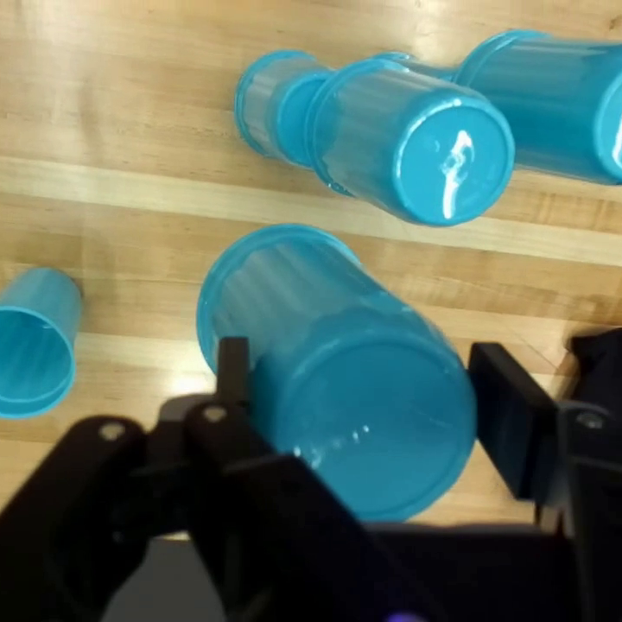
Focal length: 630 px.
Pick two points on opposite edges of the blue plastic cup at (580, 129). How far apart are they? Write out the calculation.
True span ≈ 5.9 cm
Edge pixels: (576, 177), (590, 40)
Span in the image = √((590 - 576)² + (177 - 40)²) = 138 px
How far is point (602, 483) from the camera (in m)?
0.098
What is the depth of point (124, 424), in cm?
11.4
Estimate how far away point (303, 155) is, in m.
0.350
